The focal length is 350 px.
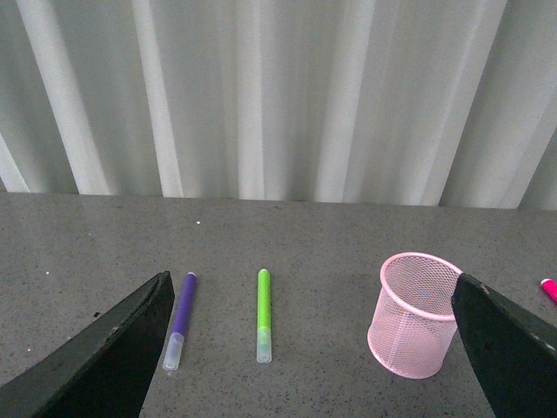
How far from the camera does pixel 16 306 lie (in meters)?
0.42

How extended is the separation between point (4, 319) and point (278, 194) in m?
0.44

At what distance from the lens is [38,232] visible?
549 millimetres

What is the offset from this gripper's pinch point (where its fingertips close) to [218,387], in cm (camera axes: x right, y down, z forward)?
(-6.8, 14.9, 23.7)

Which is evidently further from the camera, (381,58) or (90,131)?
(90,131)

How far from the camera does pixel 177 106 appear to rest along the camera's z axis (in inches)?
21.97

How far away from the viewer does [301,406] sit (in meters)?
0.33

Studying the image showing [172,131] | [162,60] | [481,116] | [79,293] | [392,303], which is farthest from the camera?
[481,116]

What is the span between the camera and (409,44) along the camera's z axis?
0.55 metres

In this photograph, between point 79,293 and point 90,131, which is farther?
point 90,131

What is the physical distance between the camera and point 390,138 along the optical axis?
650 mm

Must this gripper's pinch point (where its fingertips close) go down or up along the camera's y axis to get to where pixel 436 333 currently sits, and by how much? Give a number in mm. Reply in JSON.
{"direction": "down", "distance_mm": 89}

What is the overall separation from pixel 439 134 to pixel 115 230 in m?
0.56

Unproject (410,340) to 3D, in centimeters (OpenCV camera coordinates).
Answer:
(12.6, 12.1, 33.0)

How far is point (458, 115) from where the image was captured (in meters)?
0.57

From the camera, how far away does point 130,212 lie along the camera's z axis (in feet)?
2.00

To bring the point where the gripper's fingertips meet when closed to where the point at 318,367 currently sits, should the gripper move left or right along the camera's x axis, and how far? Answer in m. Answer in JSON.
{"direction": "right", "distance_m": 0.033}

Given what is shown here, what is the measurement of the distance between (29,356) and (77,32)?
44.9cm

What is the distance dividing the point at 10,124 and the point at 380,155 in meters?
0.66

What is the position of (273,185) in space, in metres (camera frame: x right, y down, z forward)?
(-0.009, -0.052, 0.648)

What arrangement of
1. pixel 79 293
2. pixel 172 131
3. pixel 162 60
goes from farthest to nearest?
pixel 172 131
pixel 162 60
pixel 79 293

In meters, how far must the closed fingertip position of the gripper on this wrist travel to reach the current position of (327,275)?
0.40

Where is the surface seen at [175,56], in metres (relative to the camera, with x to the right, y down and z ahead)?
(-0.156, -0.238, 0.521)

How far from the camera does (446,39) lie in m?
0.52

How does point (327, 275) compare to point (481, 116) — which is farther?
point (481, 116)

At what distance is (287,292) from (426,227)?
301 mm

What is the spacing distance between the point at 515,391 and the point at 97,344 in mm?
90
